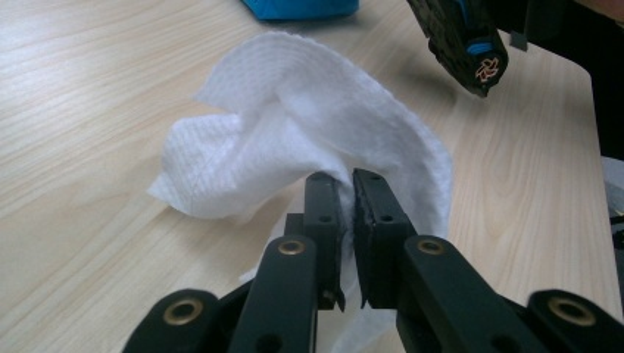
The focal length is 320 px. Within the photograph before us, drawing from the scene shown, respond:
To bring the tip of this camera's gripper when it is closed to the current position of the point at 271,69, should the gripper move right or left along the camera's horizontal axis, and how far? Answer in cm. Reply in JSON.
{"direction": "left", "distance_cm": 2.4}

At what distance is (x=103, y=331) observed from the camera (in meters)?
0.114

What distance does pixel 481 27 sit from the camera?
19.8cm

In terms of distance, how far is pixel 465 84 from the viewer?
9.40 inches

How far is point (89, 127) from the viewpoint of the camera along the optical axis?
0.556ft

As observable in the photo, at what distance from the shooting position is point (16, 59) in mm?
190

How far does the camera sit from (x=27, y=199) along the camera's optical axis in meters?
0.138

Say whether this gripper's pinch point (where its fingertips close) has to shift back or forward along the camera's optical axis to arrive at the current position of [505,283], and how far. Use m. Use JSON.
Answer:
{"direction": "forward", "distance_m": 0.050}

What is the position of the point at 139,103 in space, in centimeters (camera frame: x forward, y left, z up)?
(18.8, 10.3, 4.3)

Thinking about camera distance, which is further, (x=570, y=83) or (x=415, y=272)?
(x=570, y=83)

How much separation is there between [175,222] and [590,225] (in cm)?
25.0

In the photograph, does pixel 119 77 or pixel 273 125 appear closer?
pixel 273 125

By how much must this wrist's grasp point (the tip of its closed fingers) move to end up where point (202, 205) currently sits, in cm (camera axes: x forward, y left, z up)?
(1.4, 5.3, -0.4)

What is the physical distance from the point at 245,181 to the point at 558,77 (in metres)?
0.388

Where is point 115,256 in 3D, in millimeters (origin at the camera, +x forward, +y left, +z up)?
(131, 81, -33)

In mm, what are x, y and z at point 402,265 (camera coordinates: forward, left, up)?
(71, -20, -20)

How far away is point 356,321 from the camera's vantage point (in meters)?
0.102

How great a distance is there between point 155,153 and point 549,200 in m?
0.247

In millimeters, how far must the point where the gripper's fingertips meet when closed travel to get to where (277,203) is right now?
58

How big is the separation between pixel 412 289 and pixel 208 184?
8.6cm

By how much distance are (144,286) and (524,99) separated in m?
0.335

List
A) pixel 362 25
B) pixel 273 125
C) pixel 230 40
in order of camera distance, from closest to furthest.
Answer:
pixel 273 125 < pixel 230 40 < pixel 362 25

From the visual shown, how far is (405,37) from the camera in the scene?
12.85 inches

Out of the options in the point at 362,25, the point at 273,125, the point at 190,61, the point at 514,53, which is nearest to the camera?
the point at 273,125

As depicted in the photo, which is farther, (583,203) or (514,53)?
(514,53)

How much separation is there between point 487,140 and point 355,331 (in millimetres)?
198

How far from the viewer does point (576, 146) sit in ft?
0.862
